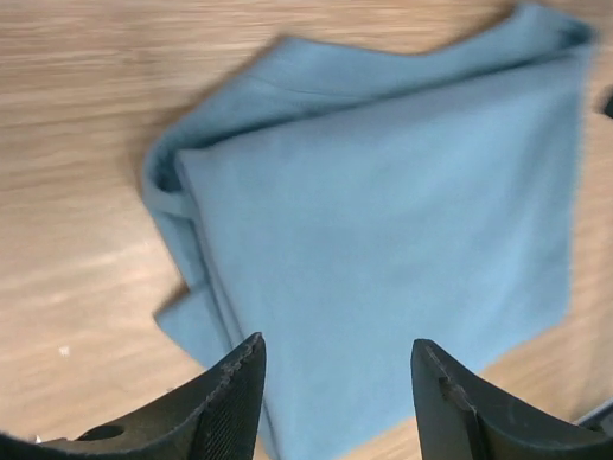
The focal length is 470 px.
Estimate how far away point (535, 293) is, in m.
0.350
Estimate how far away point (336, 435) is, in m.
0.293
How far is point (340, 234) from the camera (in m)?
0.241
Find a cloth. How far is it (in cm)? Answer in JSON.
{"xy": [355, 203], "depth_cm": 24.2}
